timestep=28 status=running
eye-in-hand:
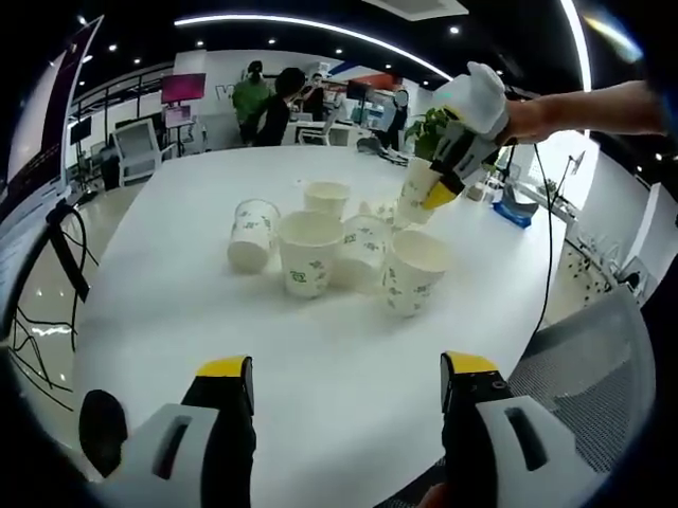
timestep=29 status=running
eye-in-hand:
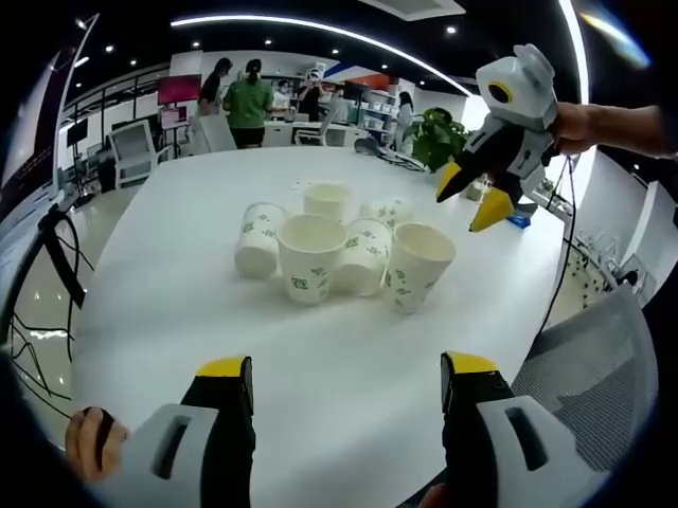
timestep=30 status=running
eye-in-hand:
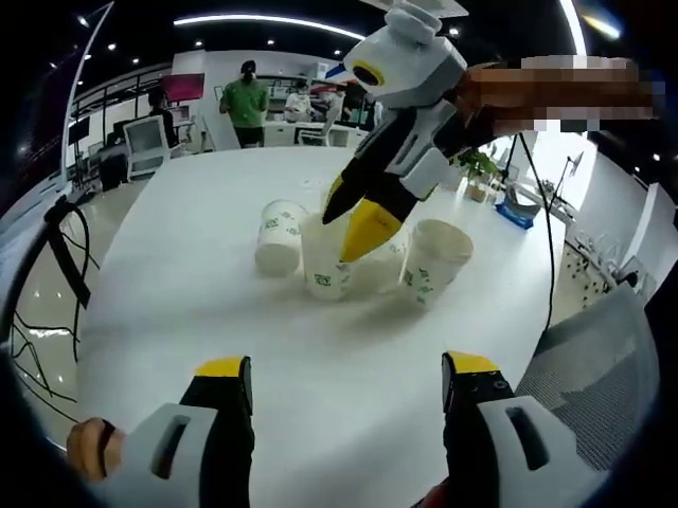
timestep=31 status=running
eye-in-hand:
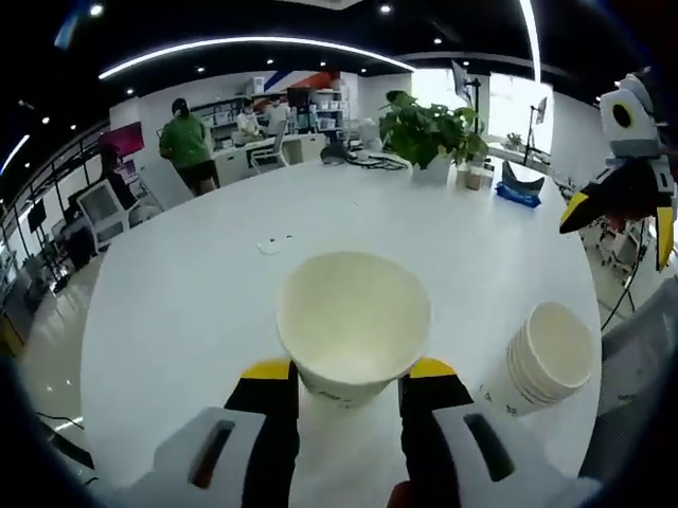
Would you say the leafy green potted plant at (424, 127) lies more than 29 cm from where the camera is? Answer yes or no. Yes
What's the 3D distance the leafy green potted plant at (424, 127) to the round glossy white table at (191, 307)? Roughly 70.8 cm
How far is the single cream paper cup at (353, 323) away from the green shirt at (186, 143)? Roughly 229.5 cm
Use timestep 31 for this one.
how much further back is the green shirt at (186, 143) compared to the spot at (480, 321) Roughly 126.7 cm
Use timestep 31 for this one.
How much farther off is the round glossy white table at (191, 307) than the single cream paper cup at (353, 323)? Roughly 18.4 cm
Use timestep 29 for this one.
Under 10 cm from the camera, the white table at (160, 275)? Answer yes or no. No
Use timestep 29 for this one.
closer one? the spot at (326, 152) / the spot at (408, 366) The spot at (408, 366)
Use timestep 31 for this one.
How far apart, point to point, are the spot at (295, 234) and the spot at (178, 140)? Roughly 200.5 cm
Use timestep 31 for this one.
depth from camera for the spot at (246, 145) Roughly 255.2 cm
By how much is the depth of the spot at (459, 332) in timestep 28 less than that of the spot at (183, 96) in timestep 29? 138.9 cm
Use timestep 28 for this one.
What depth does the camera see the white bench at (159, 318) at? Roughly 18.4 cm
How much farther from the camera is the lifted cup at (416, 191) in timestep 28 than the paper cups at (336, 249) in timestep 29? 8.7 cm
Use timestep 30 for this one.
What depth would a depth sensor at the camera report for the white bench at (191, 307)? Roughly 20.4 cm
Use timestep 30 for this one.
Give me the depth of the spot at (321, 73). Roughly 402.6 cm
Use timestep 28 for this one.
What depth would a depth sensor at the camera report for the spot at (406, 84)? Roughly 440.4 cm
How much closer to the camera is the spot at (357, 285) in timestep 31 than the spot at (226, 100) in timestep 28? 311.5 cm
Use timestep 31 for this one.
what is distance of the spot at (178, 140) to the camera Roughly 142.6 cm
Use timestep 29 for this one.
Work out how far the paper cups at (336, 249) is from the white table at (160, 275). Roughly 25.5 cm
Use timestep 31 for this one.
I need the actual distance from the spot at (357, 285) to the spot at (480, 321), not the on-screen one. Roughly 22.6 cm
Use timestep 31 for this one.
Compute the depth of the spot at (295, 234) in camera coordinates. Roughly 43.2 cm
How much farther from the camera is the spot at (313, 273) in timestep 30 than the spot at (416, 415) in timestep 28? 7.3 cm
